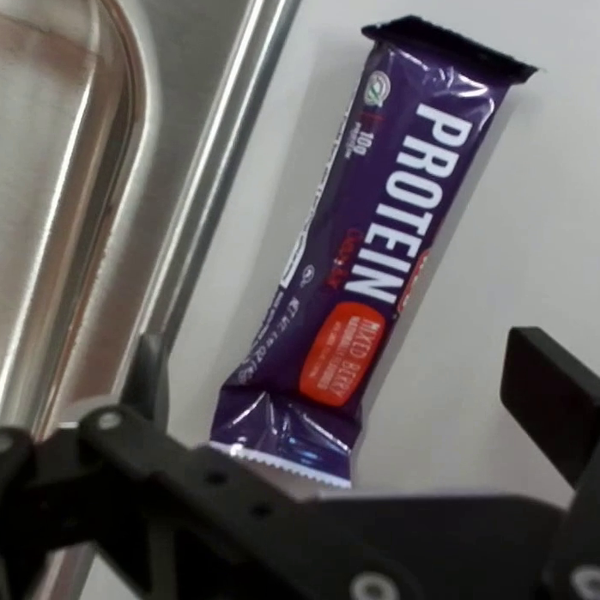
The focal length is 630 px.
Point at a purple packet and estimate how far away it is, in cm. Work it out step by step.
Location: (439, 79)
Endpoints: (265, 463), (455, 34)
Size in pixels = √((455 − 265)² + (463 − 34)²) = 469 px
Real size ≈ 13.8 cm
Depth = focal length × real size ÷ size in pixels = 630 × 13.8 ÷ 469 = 18.5 cm
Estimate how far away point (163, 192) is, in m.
0.202
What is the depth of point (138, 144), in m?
0.199
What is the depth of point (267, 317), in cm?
20.7
